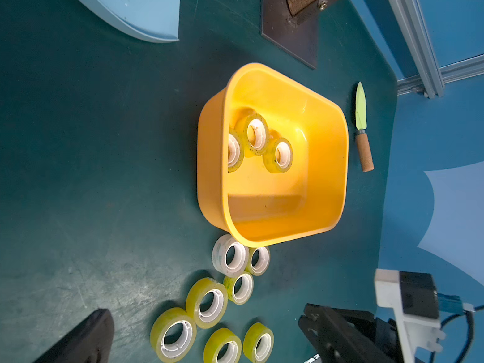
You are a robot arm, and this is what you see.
Prompt: Compute the lateral displacement of the tape roll at (259, 340) from the center of the fingertips. I need it in millimeters. A rough figure will do.
Response: 65 right

Prompt: To line the hand up with the yellowish roll at (223, 337), how far left or right, and how far up or down, in millimeters? A rough figure will do.
Response: 11 right, then 180 down

Prompt: To get the tape roll at (259, 340) straight ahead of the gripper, up or down in its camera view?
Response: down

Prompt: Is the gripper going to be short of the tape roll at (259, 340) even after moving 300 millimetres in the direction it points?
Response: no

Prompt: What is the forward (approach-axis) distance from the jaw tips to the yellowish roll at (223, 337), in millimeters? A rough figure will do.
Response: 90

